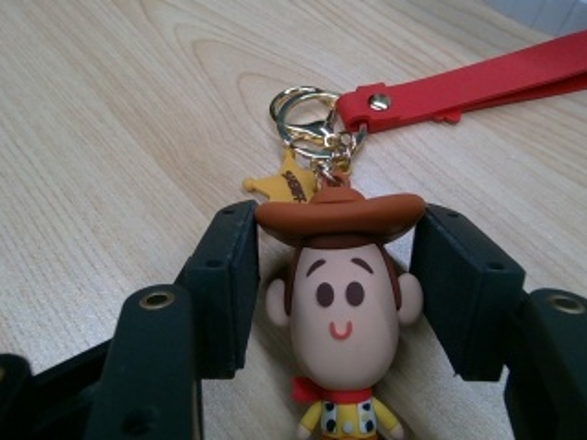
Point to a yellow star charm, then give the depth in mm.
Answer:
(288, 184), 125 mm

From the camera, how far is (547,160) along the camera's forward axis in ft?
0.412

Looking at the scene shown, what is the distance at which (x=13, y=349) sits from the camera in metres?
0.108

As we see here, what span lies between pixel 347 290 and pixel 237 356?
2.4cm

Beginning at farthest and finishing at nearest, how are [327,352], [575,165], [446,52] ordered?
[446,52], [575,165], [327,352]

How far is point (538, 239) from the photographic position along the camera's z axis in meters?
0.113

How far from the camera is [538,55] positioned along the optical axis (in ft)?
0.443

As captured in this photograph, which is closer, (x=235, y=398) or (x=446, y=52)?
(x=235, y=398)

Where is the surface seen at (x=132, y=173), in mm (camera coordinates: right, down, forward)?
(-53, -16, 134)

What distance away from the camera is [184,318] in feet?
0.203

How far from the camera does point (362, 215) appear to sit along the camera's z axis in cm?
7.8

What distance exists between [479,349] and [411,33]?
5.23 inches

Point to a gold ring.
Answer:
[307,114]

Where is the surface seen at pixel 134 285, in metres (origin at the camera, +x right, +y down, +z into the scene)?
(-0.045, 0.019, 0.114)

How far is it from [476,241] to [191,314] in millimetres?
55

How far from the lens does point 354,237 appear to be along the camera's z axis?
8.1 centimetres

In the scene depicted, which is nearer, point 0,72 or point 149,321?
point 149,321

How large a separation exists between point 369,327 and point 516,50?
0.137m

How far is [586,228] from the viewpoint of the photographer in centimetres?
11.3

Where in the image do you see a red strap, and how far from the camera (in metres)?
[505,77], 0.134 metres
